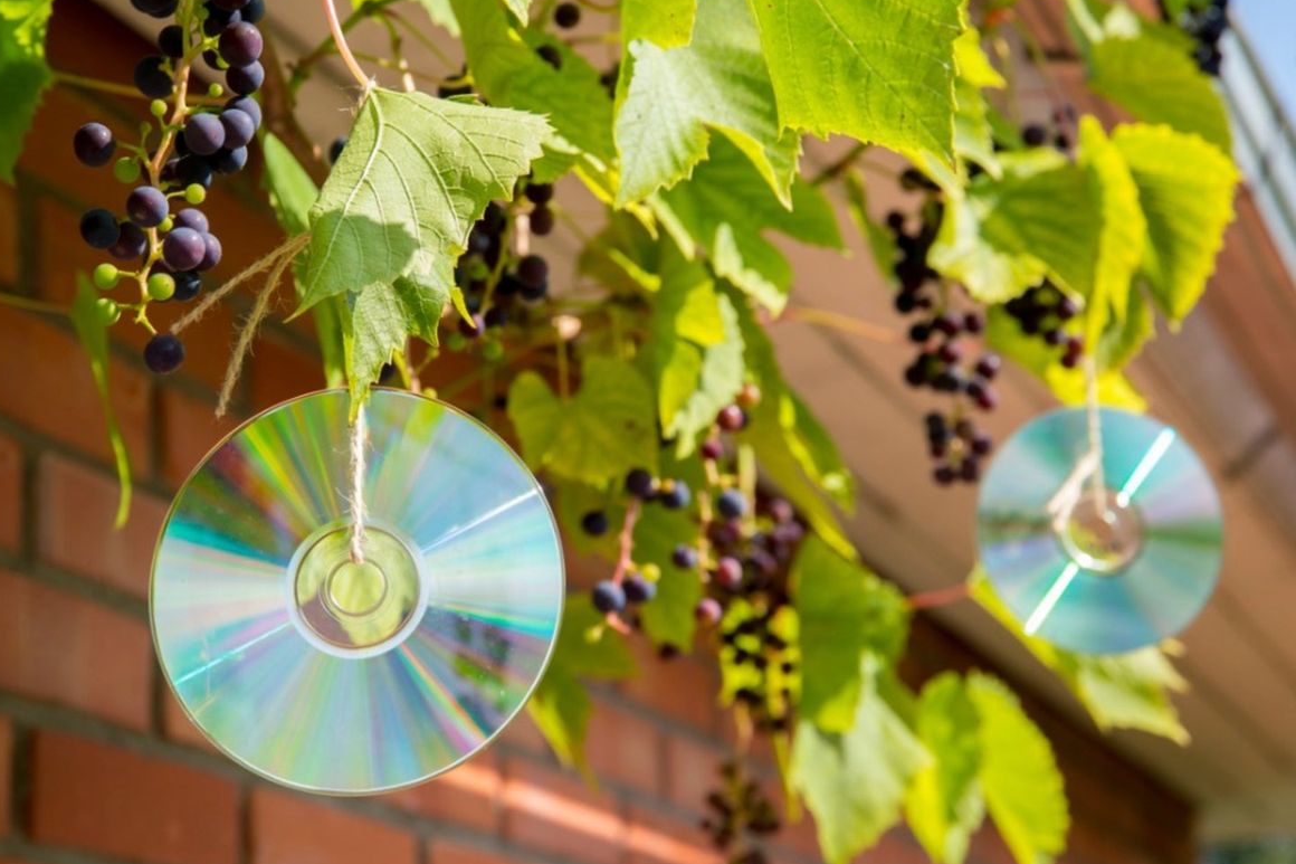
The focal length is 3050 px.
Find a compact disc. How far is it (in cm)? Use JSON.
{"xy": [344, 615], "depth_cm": 90.6}
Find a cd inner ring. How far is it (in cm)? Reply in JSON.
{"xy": [355, 590], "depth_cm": 90.8}
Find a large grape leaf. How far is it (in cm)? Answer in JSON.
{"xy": [410, 212], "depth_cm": 86.3}
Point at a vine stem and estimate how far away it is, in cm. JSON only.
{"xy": [331, 10], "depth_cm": 91.2}
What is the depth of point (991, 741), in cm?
174.7
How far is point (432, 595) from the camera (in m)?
0.913
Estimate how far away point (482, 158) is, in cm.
87.9
